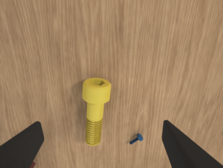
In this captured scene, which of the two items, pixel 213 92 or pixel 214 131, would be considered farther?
pixel 214 131

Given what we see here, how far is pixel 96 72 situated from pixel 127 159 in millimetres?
141

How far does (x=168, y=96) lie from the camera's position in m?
0.199

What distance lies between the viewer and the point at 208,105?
20.0 cm

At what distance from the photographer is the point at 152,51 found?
179 mm

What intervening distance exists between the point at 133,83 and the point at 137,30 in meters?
0.059

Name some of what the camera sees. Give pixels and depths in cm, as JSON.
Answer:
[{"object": "bolt", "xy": [95, 107], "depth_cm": 18.0}]

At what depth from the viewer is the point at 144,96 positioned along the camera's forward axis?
200 mm

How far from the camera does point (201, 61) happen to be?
0.180m

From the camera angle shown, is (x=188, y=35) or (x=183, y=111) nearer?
(x=188, y=35)

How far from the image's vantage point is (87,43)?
7.03 inches

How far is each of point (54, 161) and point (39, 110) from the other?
9.1 centimetres

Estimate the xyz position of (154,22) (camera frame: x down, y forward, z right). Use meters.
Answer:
(-0.062, 0.167, 0.044)

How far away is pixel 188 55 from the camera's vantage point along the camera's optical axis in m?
0.178

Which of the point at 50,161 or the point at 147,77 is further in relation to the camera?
the point at 50,161

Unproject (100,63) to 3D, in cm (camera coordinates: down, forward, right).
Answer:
(-2.4, 18.7, -1.3)

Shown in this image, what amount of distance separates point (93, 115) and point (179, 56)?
0.380 ft

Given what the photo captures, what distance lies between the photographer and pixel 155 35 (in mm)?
172
